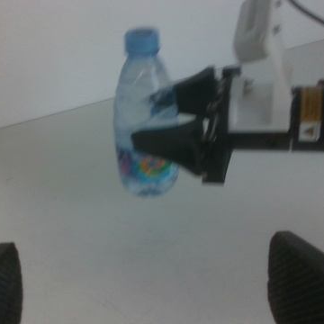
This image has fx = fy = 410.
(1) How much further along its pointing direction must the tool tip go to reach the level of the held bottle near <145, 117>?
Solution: Along where the gripper points, the separation between its tips and the held bottle near <145, 117> is 10.8 inches.
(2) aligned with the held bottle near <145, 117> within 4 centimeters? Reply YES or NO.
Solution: YES
